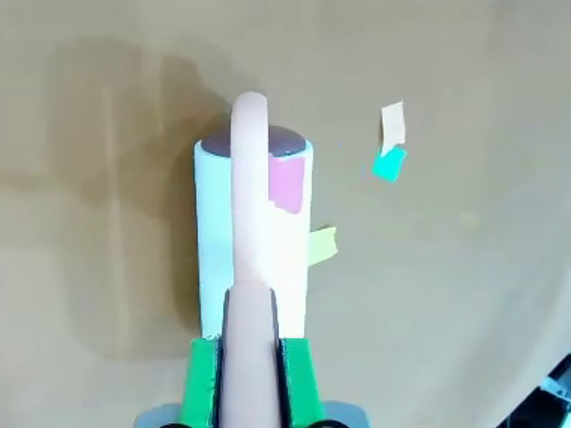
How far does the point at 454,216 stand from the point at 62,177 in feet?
0.936

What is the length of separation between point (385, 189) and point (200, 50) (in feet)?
0.495

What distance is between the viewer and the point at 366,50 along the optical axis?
263 mm

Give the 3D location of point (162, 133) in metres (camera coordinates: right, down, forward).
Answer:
(-0.046, -0.031, 0.201)

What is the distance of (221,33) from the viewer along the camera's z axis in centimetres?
20.4

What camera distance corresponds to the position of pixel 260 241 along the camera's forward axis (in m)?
0.159

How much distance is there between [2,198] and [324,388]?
0.787 feet

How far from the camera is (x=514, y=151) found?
1.387 feet

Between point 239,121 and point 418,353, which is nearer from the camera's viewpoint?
point 239,121

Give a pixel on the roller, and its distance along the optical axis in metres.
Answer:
(249,220), 0.158 metres

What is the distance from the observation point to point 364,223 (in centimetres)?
30.6

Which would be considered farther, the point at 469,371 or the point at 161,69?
the point at 469,371

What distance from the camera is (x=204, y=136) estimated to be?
214 mm

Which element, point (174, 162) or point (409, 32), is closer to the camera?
point (174, 162)

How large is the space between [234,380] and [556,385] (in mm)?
2123

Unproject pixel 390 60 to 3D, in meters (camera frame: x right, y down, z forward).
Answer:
(0.056, -0.081, 0.279)

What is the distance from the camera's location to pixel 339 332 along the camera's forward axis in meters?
0.326

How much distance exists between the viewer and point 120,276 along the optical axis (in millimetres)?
207
